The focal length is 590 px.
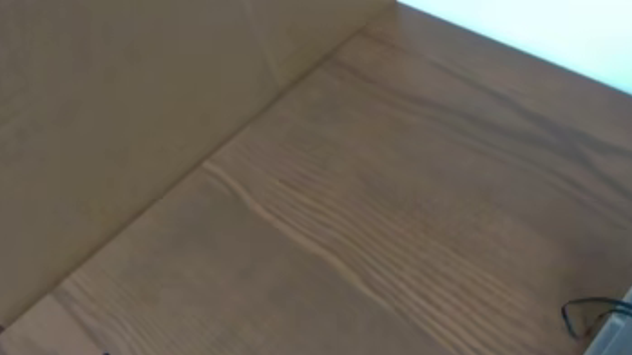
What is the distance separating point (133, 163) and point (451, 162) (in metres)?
0.328

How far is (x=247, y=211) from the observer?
0.631 meters

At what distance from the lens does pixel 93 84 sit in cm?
56.5

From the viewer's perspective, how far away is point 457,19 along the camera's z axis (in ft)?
2.396

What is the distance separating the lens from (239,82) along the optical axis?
679mm

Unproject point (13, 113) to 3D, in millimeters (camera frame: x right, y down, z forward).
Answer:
(-250, -54, 532)

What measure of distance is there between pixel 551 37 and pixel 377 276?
339mm

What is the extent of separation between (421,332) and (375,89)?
1.026 ft

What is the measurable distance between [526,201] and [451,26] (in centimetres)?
28.9

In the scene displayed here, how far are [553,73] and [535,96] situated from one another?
44 millimetres

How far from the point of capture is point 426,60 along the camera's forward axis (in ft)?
2.339

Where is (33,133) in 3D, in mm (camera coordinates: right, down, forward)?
(-243, -39, 550)

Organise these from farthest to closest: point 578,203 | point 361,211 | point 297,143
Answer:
point 297,143
point 361,211
point 578,203

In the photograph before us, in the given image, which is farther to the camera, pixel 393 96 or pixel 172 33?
pixel 393 96

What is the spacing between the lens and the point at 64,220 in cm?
60.8

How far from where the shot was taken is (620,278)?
18.98 inches

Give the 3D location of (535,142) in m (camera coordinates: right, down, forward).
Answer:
(0.232, -0.038, 0.596)

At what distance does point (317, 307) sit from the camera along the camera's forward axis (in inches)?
21.28

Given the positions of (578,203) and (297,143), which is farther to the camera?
(297,143)

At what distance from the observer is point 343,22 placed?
0.745m

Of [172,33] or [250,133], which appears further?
[250,133]

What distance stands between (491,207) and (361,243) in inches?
5.22

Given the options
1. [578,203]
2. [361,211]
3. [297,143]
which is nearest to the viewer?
[578,203]
